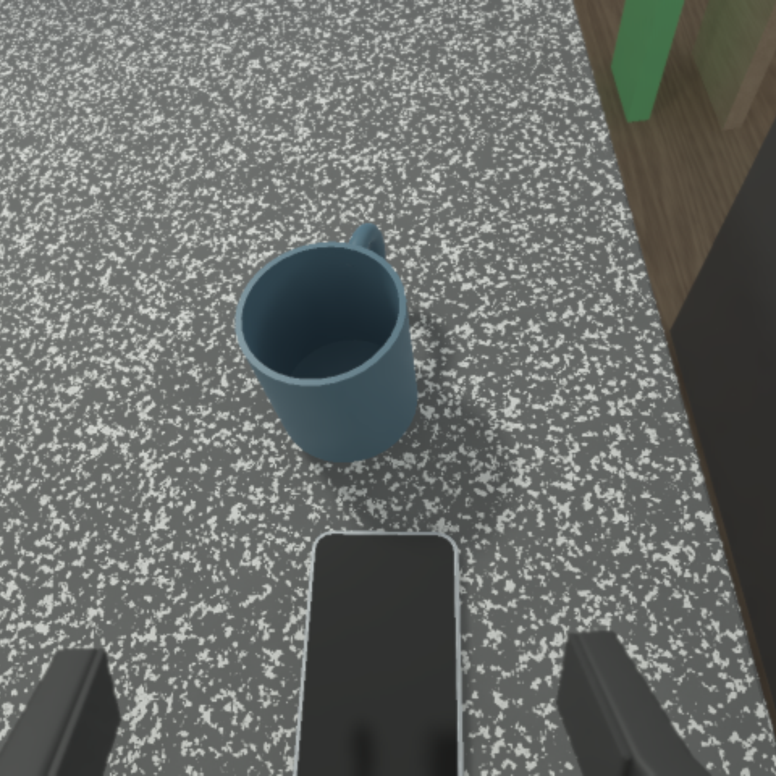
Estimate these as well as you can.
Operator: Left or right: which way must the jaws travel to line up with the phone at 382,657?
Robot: I'd say right.
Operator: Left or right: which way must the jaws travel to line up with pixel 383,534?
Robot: I'd say right.
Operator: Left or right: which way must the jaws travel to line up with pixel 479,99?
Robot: I'd say right.
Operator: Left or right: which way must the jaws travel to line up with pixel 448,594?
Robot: I'd say right.
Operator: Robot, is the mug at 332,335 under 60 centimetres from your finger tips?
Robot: Yes
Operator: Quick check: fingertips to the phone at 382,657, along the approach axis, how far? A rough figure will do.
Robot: Something like 13 centimetres.
